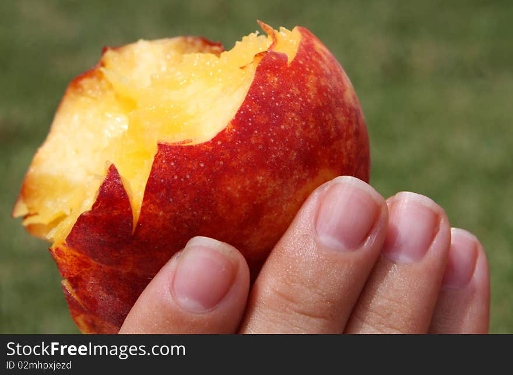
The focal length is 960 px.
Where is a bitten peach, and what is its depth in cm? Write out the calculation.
Position in the image: (185, 158)
Edges: (33, 233), (342, 73)
Apparent size = √((342 - 33)² + (233 - 73)²) = 348 px
Real size ≈ 6.7 cm
Distance from the camera = focal length × real size / apparent size = 960 × 6.7 / 348 = 18.5 cm
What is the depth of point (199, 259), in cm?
17.5
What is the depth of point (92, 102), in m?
0.212
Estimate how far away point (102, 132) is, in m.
0.205
